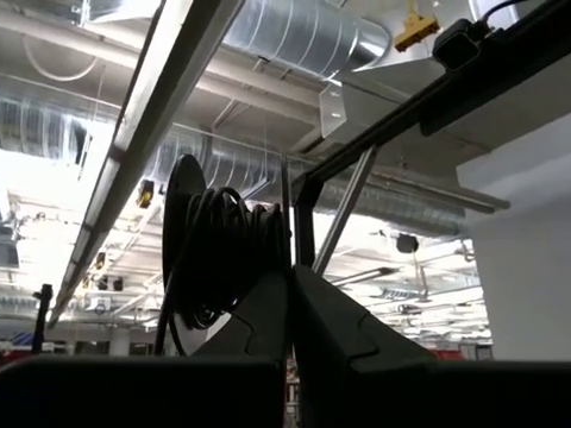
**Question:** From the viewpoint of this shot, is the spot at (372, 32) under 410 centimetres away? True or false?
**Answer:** True.

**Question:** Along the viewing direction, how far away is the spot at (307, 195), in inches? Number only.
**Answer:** 33.2

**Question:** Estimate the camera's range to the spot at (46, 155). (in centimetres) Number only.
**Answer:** 235.1

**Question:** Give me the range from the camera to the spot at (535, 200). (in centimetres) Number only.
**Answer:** 340.1

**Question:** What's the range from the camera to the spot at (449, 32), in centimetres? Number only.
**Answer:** 49.5

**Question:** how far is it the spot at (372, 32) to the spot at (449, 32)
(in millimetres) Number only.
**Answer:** 1320

